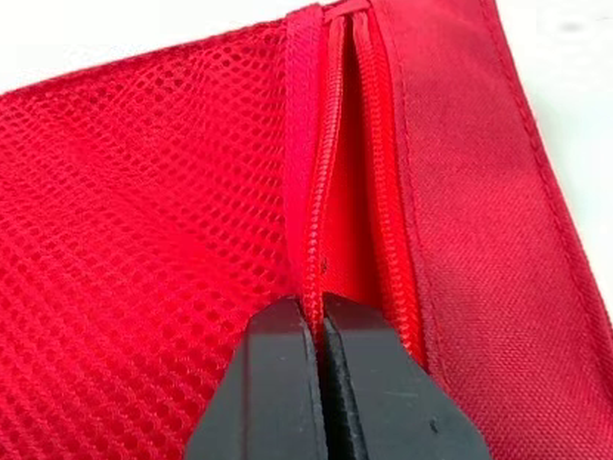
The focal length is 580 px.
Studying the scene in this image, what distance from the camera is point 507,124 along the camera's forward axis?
5.04 inches

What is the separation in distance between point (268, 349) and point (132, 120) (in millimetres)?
105

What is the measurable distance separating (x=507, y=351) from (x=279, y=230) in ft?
0.16

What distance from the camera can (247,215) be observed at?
0.13 meters

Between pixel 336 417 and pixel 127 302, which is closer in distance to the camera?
pixel 336 417

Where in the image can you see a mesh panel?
[104,272]

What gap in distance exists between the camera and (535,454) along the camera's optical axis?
0.09m

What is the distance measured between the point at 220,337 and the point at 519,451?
0.05m

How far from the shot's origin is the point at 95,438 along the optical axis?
10.1cm

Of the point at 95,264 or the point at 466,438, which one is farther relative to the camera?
the point at 95,264

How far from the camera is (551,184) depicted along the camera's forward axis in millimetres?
119

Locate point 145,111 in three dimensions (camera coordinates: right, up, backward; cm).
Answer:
(-4.4, 3.2, -15.7)

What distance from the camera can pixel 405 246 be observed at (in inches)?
4.20

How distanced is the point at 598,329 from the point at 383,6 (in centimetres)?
8.7

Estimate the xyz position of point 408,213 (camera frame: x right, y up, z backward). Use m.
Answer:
(0.019, 0.003, -0.110)

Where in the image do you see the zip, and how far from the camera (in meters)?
[378, 124], 0.121 meters

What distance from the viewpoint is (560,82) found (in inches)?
6.08

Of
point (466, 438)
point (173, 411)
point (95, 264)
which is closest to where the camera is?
point (466, 438)

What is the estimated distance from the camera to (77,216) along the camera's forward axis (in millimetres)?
141
